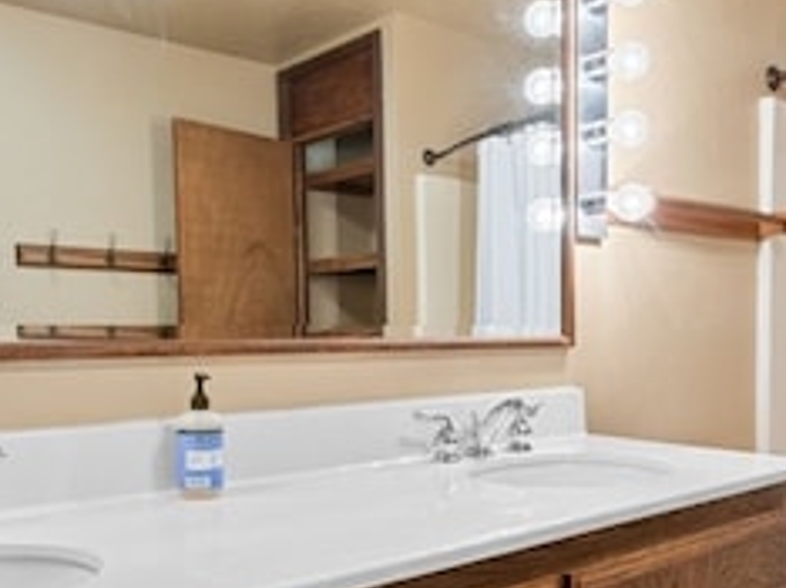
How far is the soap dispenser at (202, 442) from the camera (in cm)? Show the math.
Edge pixels: (198, 371), (198, 497)
Actual size ≈ 17.8 cm
Apparent size = 497 - 371 = 126 px
Focal length ≈ 850 px
Depth = focal length * actual size / apparent size = 850 * 17.8 / 126 = 120.1 cm
